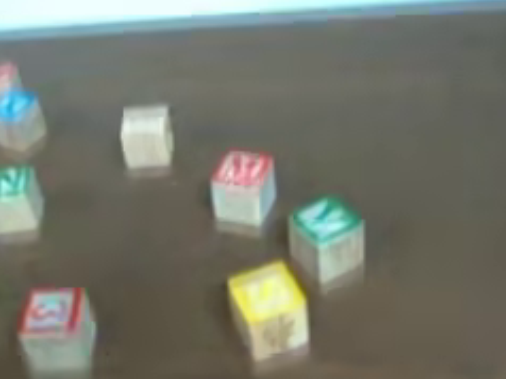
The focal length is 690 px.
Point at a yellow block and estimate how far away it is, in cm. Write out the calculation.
Location: (271, 301)
Edges: (255, 266), (288, 363)
Apparent size = √((288 - 255)² + (363 - 266)²) = 102 px
Real size ≈ 5.1 cm
Depth = focal length × real size / apparent size = 690 × 5.1 / 102 = 34.5 cm
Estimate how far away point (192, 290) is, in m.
0.388
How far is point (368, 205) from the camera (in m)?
0.421
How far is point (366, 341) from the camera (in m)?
0.345
